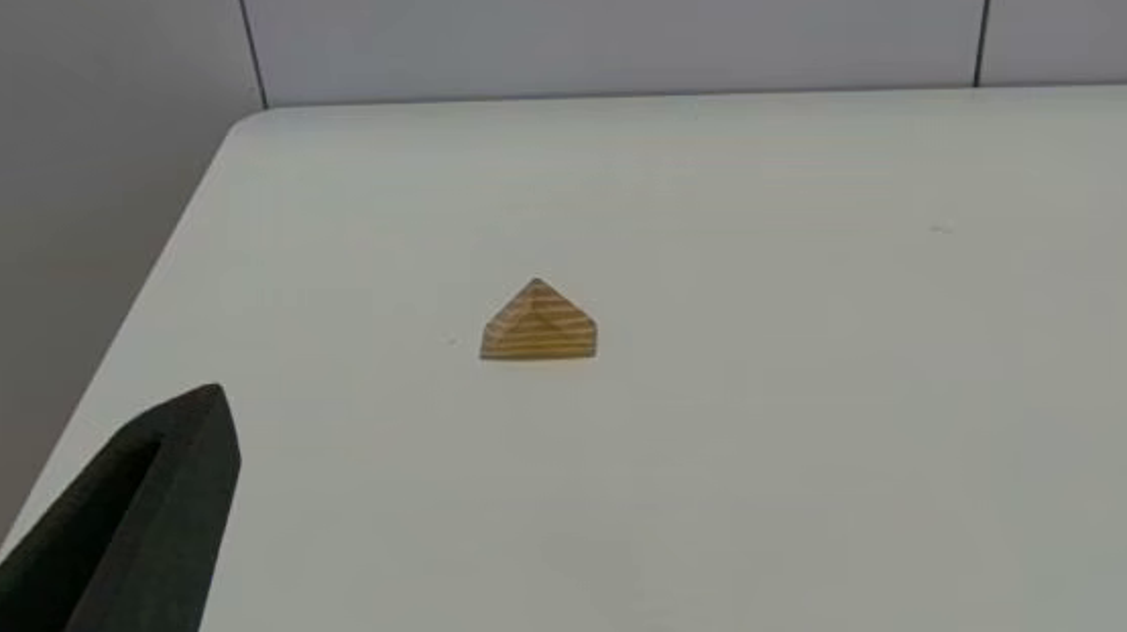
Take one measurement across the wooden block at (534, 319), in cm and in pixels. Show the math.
Real size ≈ 4.3 cm
Endpoints: (491, 319), (590, 319)
Apparent size = 590 − 491 = 99 px
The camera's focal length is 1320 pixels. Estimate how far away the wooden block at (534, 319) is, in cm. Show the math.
Distance from the camera = focal length × real size ÷ apparent size = 1320 × 4.3 ÷ 99 = 57.3 cm
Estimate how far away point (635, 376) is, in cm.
53.3
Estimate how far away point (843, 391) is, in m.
0.523
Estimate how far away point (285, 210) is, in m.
0.639
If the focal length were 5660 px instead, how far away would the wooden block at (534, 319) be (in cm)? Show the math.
Distance from the camera = focal length × real size ÷ apparent size = 5660 × 4.3 ÷ 99 = 245.8 cm
